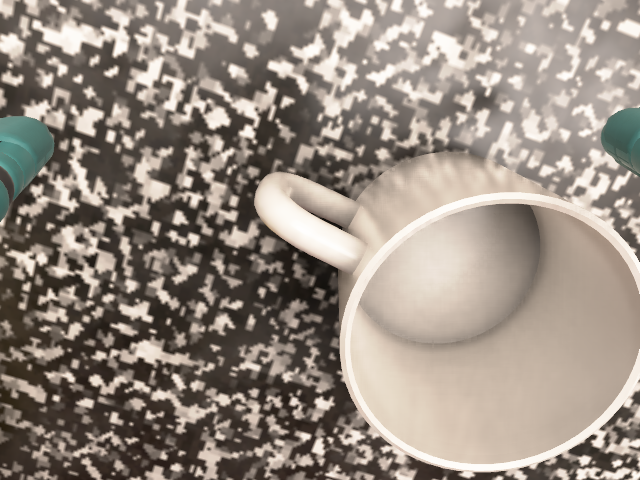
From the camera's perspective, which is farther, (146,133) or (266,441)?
(266,441)

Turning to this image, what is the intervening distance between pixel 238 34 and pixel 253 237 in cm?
8.0

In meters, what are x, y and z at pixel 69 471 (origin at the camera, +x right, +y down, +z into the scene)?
(-0.121, 0.112, 0.276)

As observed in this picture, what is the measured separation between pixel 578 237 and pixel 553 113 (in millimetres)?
60

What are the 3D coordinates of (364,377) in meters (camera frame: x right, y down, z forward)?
(0.014, 0.045, 0.186)

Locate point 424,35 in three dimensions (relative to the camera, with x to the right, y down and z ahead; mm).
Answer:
(39, -77, 214)

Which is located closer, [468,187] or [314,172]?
[468,187]

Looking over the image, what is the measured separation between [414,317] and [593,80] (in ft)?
0.383

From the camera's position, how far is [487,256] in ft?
0.772

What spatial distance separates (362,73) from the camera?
21.8 cm

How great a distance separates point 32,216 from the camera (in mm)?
236

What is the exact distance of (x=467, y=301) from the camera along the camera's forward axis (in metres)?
0.242

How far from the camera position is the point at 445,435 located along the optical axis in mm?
190

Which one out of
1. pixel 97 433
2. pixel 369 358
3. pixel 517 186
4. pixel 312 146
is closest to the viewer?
pixel 517 186

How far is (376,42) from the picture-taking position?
0.215m

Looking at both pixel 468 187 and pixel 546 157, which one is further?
pixel 546 157

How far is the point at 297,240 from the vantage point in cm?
16.5

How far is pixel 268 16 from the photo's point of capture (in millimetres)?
212

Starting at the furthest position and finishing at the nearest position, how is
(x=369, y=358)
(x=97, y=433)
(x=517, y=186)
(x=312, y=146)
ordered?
(x=97, y=433) > (x=312, y=146) > (x=369, y=358) > (x=517, y=186)

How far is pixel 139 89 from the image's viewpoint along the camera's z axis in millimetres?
220

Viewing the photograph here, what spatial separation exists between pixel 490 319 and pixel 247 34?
0.152 metres

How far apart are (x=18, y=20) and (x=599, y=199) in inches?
9.30
